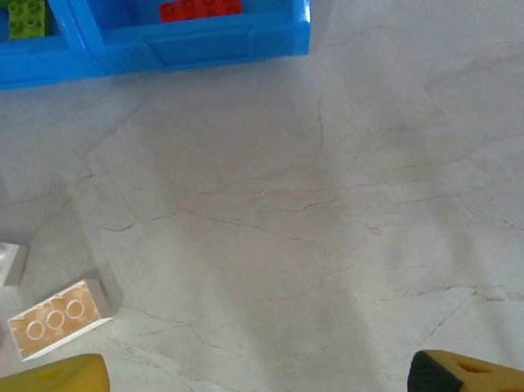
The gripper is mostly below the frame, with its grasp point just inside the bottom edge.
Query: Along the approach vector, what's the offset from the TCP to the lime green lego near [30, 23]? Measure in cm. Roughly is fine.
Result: approx. 29 centimetres
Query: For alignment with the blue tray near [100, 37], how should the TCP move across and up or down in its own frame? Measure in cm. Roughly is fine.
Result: left by 11 centimetres, up by 8 centimetres
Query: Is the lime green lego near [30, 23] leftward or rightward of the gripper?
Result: left
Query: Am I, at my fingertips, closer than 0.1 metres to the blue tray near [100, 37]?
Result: no
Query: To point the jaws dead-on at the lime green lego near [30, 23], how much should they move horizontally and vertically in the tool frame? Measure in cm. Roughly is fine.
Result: left by 19 centimetres, up by 9 centimetres
